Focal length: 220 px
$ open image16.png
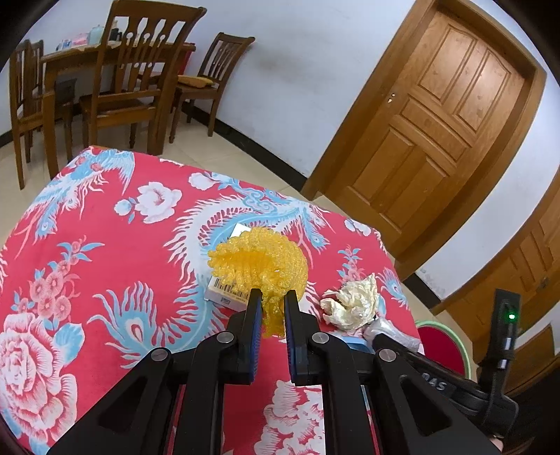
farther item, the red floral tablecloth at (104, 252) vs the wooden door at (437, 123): the wooden door
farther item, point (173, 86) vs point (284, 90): point (284, 90)
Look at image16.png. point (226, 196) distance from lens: 0.29 m
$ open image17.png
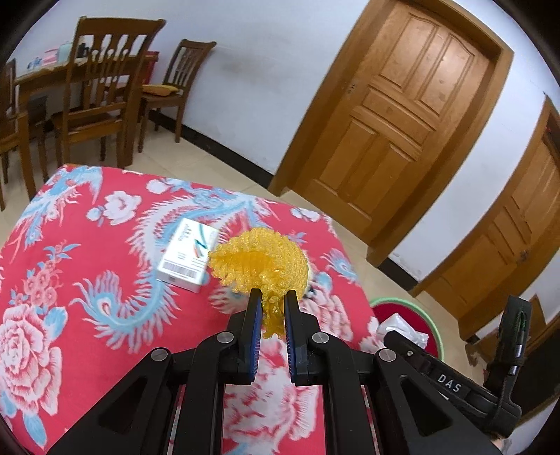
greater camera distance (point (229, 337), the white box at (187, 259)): the white box at (187, 259)
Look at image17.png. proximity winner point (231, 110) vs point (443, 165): point (443, 165)
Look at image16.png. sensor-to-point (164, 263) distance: 0.19 m
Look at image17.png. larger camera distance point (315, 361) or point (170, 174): point (170, 174)
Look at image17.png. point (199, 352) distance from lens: 0.06 m
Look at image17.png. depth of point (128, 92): 0.66 m
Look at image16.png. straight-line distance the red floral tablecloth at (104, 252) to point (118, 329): 0.08 m
